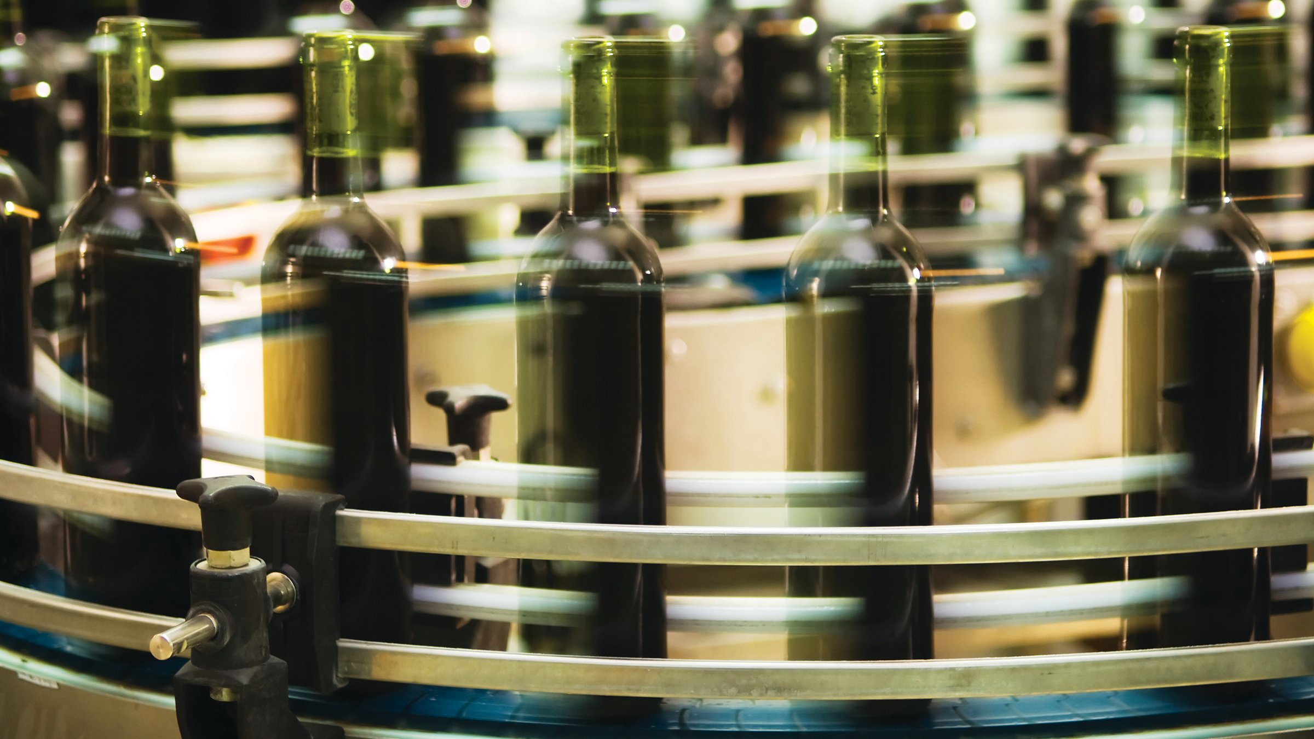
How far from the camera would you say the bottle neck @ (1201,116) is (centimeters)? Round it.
103 centimeters or so.

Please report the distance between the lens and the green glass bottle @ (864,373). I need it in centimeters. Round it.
104 centimeters, roughly.

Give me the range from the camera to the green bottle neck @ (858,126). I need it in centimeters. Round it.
I'd estimate 102 centimeters.

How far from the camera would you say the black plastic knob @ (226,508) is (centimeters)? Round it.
Maybe 95 centimeters.

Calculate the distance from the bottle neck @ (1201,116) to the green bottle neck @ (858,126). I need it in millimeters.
Looks like 168 millimeters.

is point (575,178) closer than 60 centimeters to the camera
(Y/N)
N

